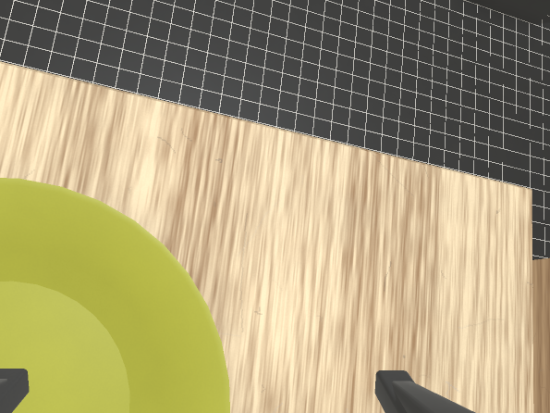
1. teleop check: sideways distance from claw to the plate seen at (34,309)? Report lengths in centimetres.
8.1 cm to the left to line up with the plate seen at (34,309).
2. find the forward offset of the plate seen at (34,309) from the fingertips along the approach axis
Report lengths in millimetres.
85 mm along the approach axis.
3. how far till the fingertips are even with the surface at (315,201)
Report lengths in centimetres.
Something like 14.6 cm.
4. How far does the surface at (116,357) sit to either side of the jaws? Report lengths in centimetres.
4.6 cm to the left to line up with the surface at (116,357).
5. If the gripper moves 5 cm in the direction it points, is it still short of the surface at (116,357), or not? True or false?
True
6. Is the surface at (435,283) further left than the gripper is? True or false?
False
